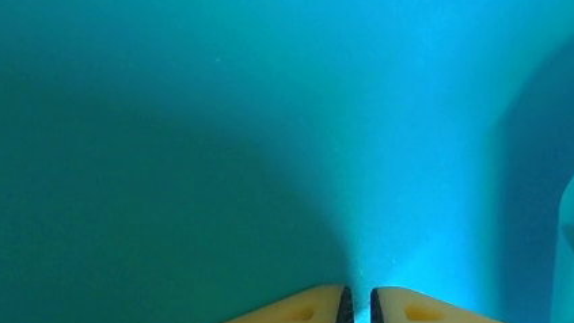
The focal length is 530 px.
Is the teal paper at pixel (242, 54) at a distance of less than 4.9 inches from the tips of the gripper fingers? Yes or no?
Yes.

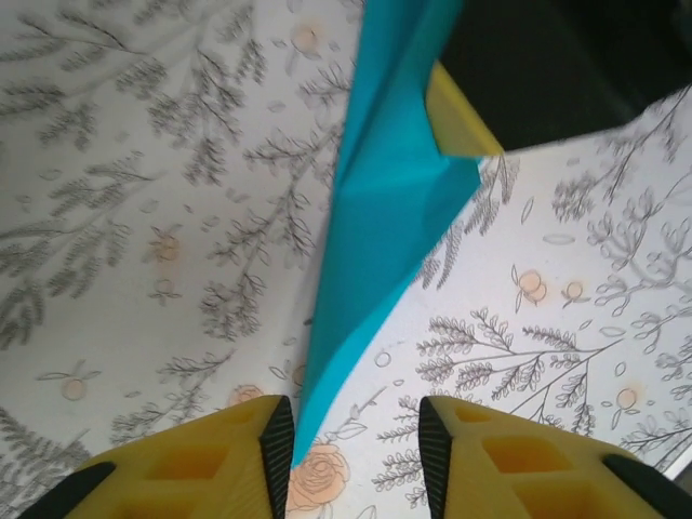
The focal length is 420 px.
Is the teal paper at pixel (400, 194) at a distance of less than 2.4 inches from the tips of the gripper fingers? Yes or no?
No.

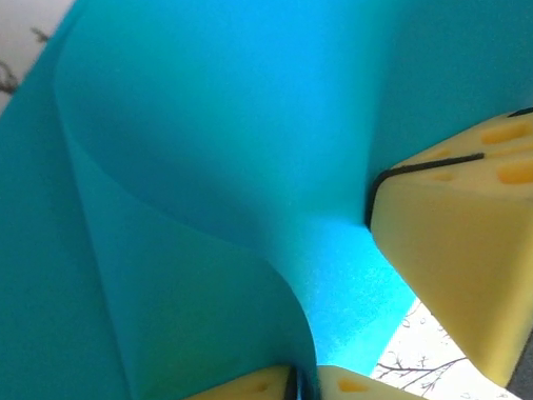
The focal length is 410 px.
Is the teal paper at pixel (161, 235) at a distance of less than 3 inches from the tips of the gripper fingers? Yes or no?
Yes.

